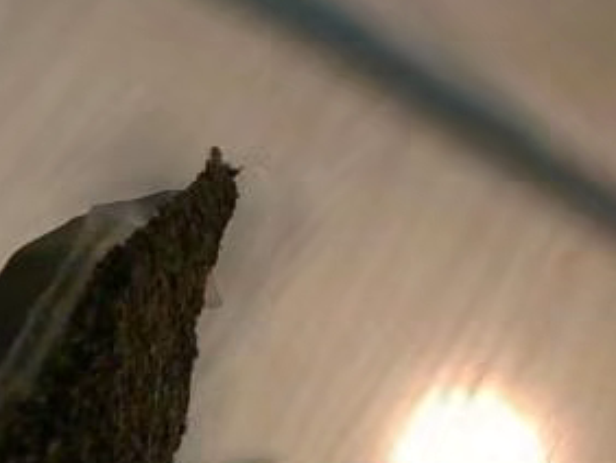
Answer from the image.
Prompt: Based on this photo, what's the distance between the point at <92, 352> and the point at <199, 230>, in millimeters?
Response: Roughly 28 millimeters.

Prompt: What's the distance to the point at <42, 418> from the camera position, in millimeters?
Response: Roughly 68 millimeters.

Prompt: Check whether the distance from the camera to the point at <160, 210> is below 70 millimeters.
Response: No.

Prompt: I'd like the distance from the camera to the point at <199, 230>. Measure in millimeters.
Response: Roughly 101 millimeters.

